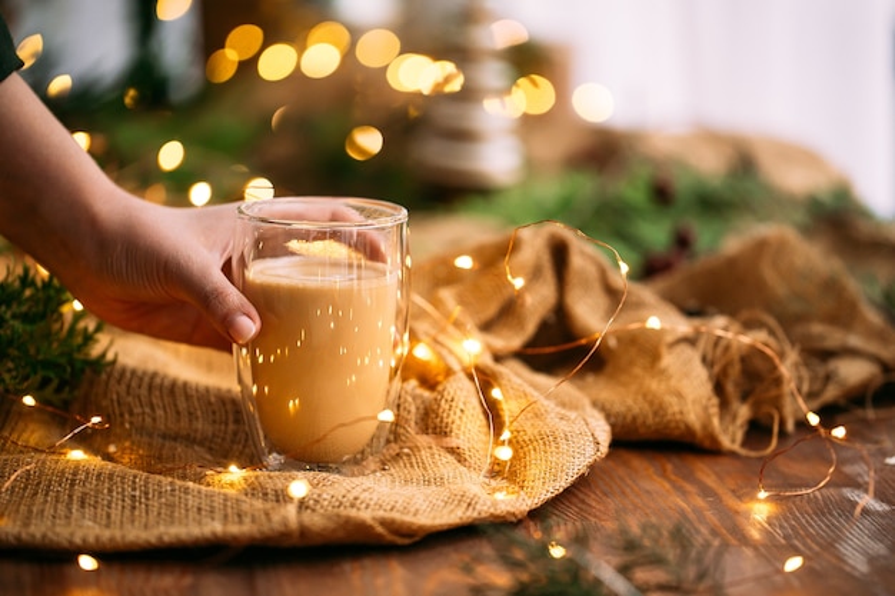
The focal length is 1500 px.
Along its longest axis, how long is the glass rim at (373, 220)?
A: 8 centimetres
B: 15 centimetres
A

How wide is the clear glass cup at (322, 326) where the fingers would close on it?
A: 4 centimetres
B: 8 centimetres
B

Longest visible extent of the clear glass cup at (322, 326)?
A: 24 centimetres
B: 12 centimetres
B

